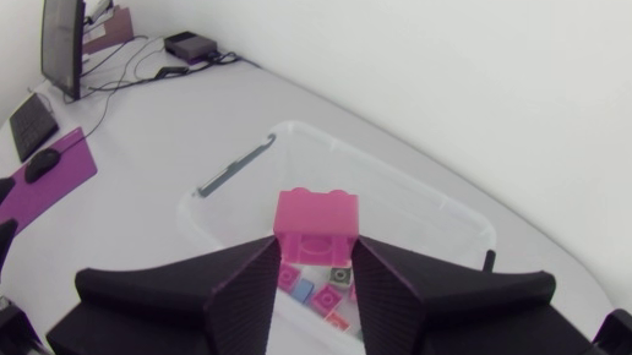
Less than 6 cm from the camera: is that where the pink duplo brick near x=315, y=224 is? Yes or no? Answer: No
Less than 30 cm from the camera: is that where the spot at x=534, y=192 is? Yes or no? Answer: No
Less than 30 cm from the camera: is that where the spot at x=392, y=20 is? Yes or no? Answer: No
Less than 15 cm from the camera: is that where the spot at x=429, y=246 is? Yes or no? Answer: No
